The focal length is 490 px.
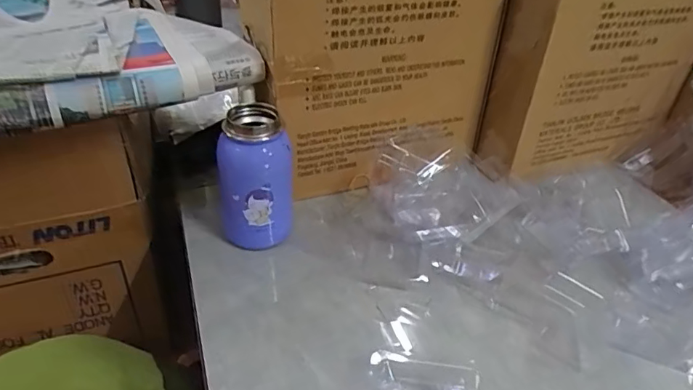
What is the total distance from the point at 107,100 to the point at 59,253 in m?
0.256

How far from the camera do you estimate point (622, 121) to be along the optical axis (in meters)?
0.677

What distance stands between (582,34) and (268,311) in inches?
17.92

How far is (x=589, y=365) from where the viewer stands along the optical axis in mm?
427

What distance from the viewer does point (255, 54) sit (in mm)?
524

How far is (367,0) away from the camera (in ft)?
1.632

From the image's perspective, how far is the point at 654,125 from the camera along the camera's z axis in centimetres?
70.6

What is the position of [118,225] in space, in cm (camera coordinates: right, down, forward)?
(-28.4, 3.8, 60.6)

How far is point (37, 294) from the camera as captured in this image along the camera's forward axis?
2.033 ft

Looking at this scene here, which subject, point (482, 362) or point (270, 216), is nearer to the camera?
point (482, 362)

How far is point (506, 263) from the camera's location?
0.517 meters

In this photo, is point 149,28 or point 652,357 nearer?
point 652,357

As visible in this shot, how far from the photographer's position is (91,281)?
0.642 meters

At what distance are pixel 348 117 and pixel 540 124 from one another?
0.798ft

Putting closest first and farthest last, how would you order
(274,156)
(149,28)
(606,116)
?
(274,156), (149,28), (606,116)

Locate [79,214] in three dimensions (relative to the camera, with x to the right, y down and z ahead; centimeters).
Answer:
(-31.5, 2.3, 57.5)

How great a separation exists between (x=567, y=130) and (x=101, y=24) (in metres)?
0.595

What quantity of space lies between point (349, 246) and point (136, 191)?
0.272 metres

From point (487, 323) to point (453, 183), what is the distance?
0.538 ft

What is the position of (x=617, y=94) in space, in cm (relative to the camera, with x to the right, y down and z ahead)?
(35.5, -13.1, 63.7)

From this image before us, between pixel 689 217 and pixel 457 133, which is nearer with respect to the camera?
pixel 689 217

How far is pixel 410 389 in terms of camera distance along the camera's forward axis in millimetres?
386

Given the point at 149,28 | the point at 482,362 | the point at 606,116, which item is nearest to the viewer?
the point at 482,362
